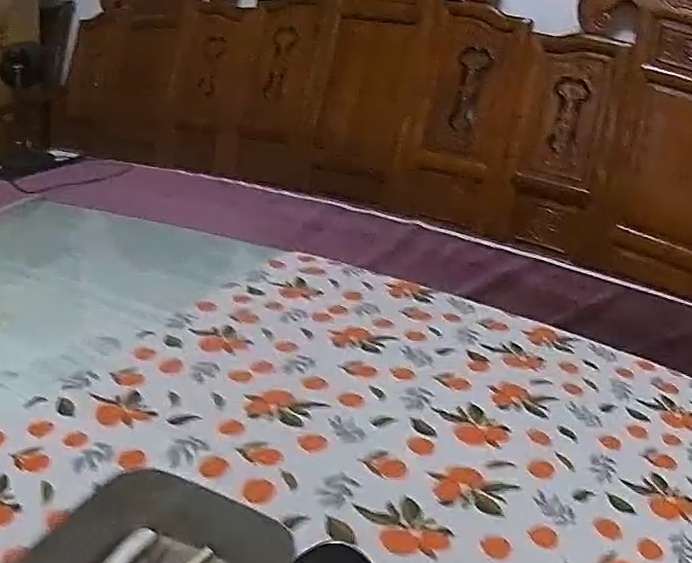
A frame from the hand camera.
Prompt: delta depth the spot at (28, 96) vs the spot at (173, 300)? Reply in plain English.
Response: I'd say 1.07 m.

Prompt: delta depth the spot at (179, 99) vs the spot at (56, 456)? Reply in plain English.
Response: I'd say 1.27 m.

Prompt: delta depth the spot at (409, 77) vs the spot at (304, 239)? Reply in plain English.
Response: I'd say 0.21 m.

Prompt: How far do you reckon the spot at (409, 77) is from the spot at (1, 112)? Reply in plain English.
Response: Roughly 1.20 m in a straight line.

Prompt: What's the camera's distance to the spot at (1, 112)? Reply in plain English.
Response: The spot at (1, 112) sits about 1.69 m away.

